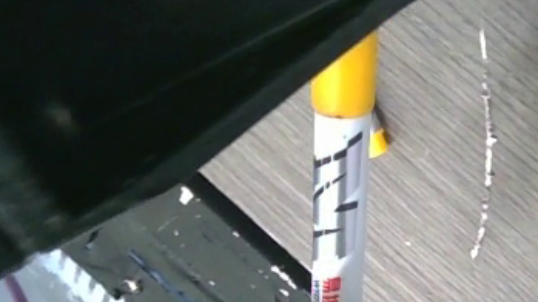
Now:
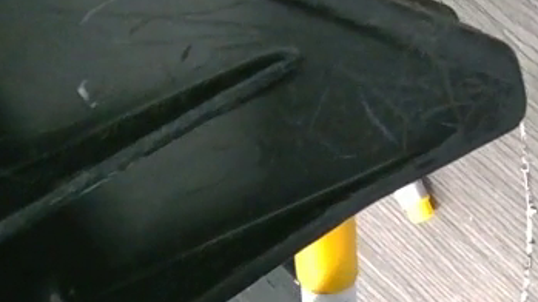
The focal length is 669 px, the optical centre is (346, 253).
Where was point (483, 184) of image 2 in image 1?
[440, 114]
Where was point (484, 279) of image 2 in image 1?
[440, 217]
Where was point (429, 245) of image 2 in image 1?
[381, 184]
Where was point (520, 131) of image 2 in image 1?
[481, 55]
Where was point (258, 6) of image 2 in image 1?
out of view
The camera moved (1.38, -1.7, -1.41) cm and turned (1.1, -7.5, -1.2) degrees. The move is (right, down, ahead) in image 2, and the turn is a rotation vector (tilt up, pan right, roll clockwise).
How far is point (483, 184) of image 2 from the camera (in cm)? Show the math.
Match in image 1: (440, 114)
Lens distortion: small
Corrected for the turn = (440, 114) rotated by (-1.1, 7.5, 1.2) degrees = (534, 127)
Shift in y = 127 - 184 = -57 px
Pixels from centre = 127 - 253 = -126 px
Depth = (focal length * move down - pixels from centre * move ahead) / shift = (669 * (-1.7) - (-126) * (-1.41)) / (-57) = (-1137.3 - 177.66) / (-57) = -1314.96 / (-57) = 23.1 cm
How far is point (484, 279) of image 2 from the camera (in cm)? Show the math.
Match in image 1: (440, 217)
Lens distortion: small
Corrected for the turn = (440, 217) rotated by (-1.1, 7.5, 1.2) degrees = (532, 232)
Shift in x = 532 - 484 = 48 px
Pixels from centre = 532 - 346 = 186 px
Depth = (focal length * move right - pixels from centre * move ahead) / shift = (669 * 1.38 - 186 * (-1.41)) / 48 = (923.22 - (-262.26)) / 48 = 1185.48 / 48 = 24.7 cm
